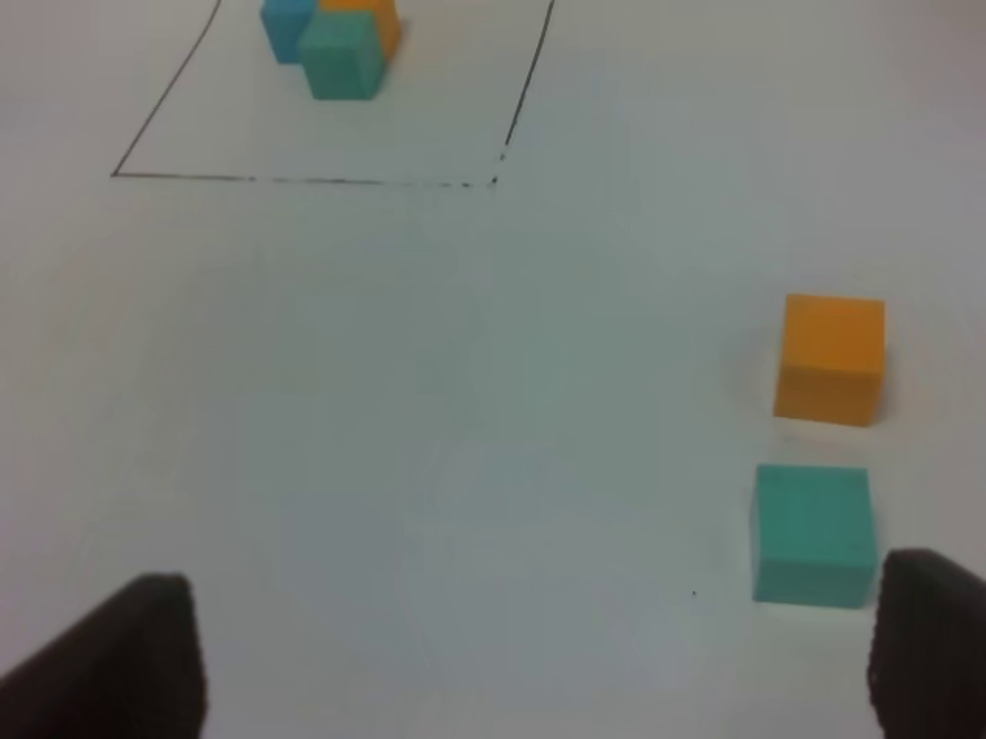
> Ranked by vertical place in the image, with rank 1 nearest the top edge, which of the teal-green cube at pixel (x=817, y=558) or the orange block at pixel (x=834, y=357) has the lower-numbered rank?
The orange block.
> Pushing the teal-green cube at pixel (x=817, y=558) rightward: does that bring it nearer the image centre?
No.
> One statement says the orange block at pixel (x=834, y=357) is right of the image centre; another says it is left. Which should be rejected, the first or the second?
The second.
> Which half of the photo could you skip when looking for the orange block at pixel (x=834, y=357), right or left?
Left.
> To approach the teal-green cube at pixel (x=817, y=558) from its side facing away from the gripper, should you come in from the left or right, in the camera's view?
Right.
